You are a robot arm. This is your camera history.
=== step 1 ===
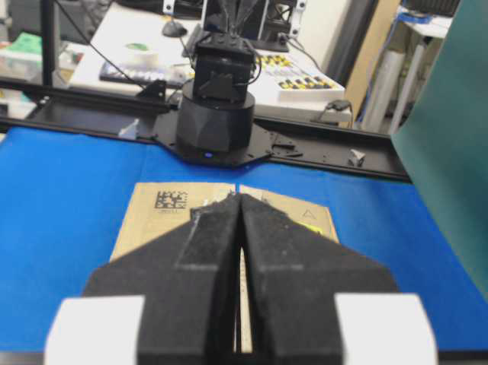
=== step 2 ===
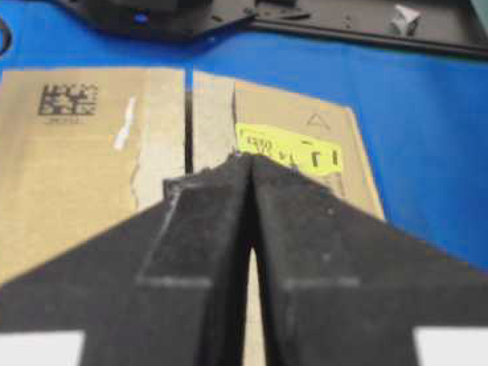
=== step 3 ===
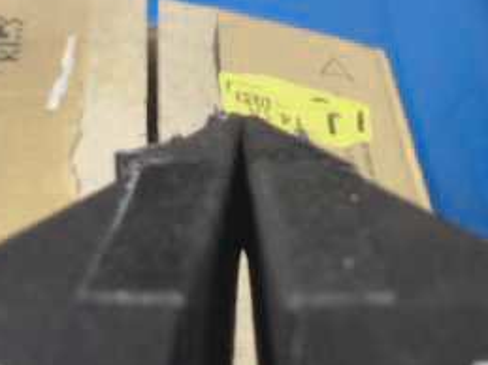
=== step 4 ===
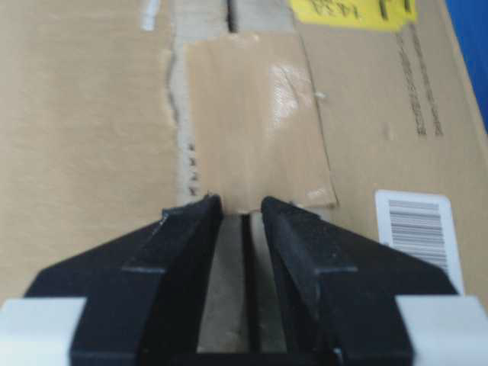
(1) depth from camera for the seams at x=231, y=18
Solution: approx. 21.0 cm
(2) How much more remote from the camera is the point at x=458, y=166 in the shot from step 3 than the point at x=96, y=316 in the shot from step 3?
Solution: approx. 56.4 cm
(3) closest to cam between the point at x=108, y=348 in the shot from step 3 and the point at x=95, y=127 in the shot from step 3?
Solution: the point at x=108, y=348 in the shot from step 3
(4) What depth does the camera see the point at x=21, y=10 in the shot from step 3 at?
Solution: approx. 48.1 cm
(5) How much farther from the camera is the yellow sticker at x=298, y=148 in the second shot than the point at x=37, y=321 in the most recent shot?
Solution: 39.1 cm
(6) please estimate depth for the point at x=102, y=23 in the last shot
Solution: approx. 20.8 cm
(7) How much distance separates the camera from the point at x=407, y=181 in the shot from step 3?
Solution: approx. 44.5 cm
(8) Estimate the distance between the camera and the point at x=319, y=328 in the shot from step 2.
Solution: approx. 8.5 cm
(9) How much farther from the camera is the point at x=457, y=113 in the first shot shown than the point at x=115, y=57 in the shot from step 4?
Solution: 56.5 cm
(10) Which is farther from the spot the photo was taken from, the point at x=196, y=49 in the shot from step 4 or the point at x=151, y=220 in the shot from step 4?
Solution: the point at x=196, y=49 in the shot from step 4
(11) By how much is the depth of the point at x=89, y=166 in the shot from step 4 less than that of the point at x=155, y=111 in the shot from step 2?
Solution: 27.7 cm
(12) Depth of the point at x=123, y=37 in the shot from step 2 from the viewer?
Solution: approx. 76.4 cm
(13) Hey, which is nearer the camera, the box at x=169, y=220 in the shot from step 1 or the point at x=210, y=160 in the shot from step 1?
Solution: the box at x=169, y=220 in the shot from step 1
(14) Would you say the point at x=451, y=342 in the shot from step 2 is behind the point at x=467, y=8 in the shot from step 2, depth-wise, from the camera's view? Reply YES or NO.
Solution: NO
